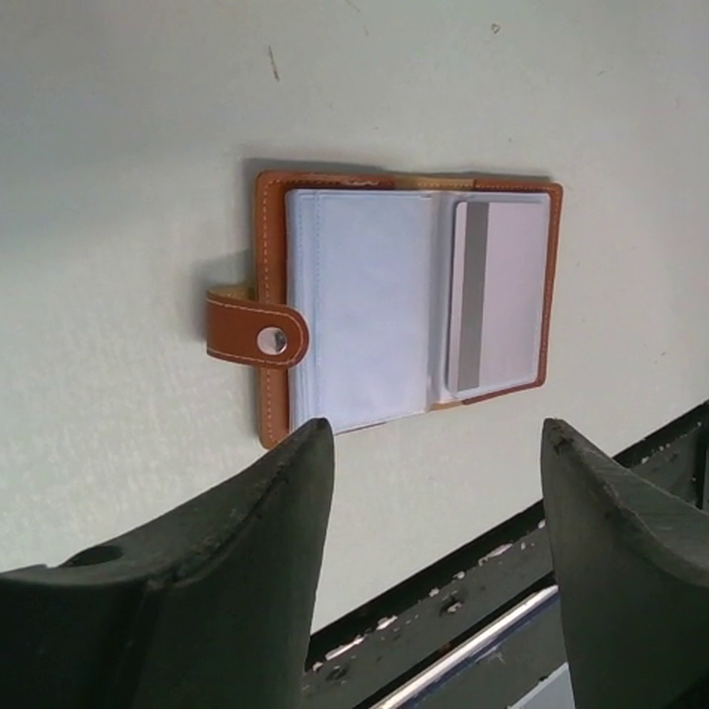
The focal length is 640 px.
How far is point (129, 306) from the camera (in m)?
0.206
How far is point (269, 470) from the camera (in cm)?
10.8
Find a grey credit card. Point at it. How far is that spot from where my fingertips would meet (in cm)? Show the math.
Where the fingertips would meet: pixel (435, 433), depth: about 14.9 cm
Grey credit card: pixel (501, 228), depth: about 29.3 cm
Ahead = object depth - fingertip depth = 29.3 - 14.9 = 14.4 cm
Right of the fingertips: about 2.9 cm
Down from the fingertips: about -7.7 cm
Total distance = sqrt(ahead^2 + right^2 + down^2) = sqrt(14.4^2 + 2.9^2 + (-7.7)^2) = 16.6 cm
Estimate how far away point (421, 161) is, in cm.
26.5
